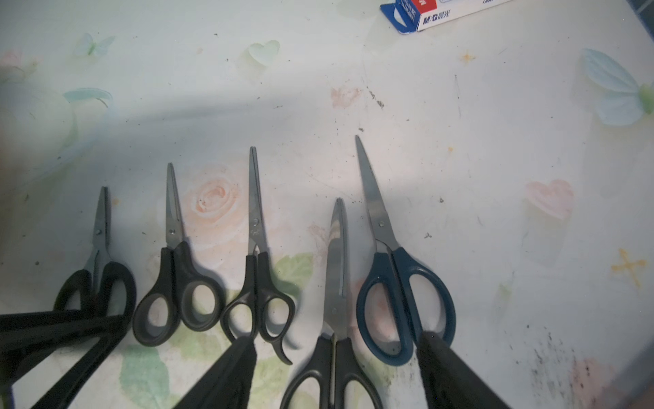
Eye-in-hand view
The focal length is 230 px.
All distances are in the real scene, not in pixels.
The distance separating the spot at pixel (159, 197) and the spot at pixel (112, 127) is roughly 10 cm.
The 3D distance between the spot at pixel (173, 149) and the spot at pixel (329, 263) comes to 18 cm.
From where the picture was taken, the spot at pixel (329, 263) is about 18 cm away.
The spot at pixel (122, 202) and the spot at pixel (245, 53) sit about 19 cm from each other.
